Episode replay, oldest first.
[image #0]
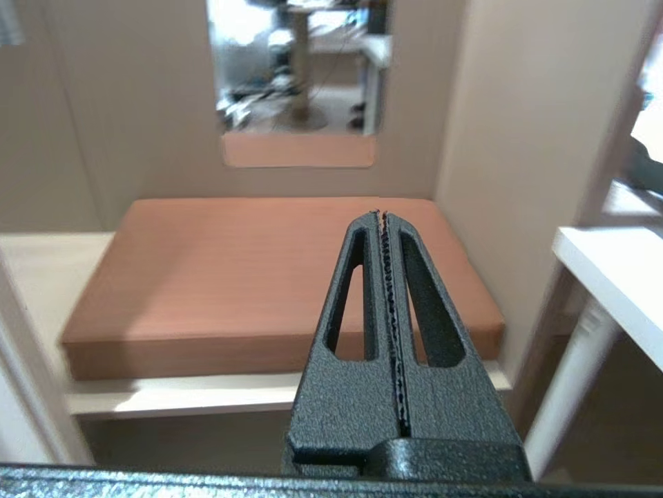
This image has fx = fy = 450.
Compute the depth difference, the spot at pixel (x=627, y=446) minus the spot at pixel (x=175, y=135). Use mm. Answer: 175 millimetres
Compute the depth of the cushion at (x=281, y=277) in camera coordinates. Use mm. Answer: 774 millimetres
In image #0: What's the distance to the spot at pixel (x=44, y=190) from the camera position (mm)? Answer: 974 millimetres
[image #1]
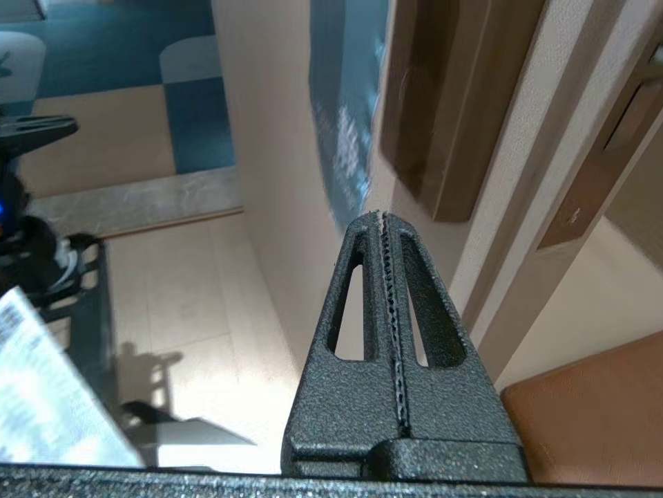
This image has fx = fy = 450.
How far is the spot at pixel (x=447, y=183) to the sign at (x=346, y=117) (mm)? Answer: 63 millimetres
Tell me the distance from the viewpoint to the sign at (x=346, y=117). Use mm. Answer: 179 millimetres
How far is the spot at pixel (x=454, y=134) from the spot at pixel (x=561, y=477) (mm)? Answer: 439 millimetres
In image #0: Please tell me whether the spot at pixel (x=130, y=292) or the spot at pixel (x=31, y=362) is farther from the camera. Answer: the spot at pixel (x=130, y=292)
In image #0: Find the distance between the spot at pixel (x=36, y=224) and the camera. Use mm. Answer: 1016 millimetres
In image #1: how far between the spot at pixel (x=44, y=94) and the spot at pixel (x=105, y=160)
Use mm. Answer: 628 millimetres
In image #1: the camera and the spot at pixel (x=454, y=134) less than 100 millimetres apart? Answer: no
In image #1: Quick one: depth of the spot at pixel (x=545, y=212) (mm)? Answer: 195 millimetres
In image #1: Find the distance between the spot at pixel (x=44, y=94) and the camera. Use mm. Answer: 1933 millimetres
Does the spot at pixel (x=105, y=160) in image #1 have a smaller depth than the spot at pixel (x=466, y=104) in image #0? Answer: no
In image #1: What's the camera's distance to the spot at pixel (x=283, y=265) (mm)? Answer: 902 millimetres
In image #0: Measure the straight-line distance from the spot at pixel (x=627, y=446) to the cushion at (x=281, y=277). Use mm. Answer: 1018 millimetres
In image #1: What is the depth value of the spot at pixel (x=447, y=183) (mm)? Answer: 212 millimetres
